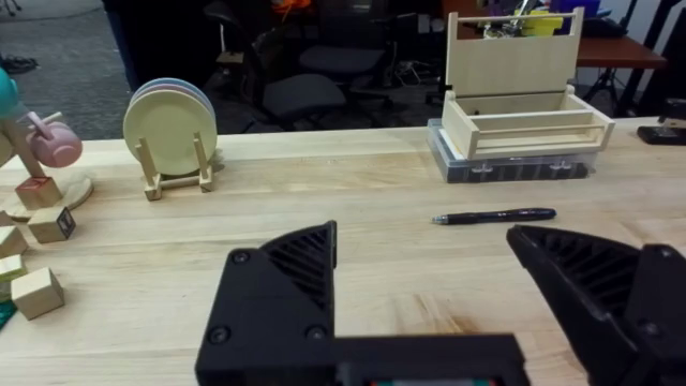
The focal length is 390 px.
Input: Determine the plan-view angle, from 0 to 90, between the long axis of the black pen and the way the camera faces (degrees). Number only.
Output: 88
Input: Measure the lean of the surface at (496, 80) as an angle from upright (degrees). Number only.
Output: 8
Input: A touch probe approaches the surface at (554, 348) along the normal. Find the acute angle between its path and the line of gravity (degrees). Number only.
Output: 0
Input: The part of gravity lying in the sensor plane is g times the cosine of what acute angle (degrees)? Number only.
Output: 38
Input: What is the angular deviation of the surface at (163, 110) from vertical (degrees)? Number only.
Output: 17
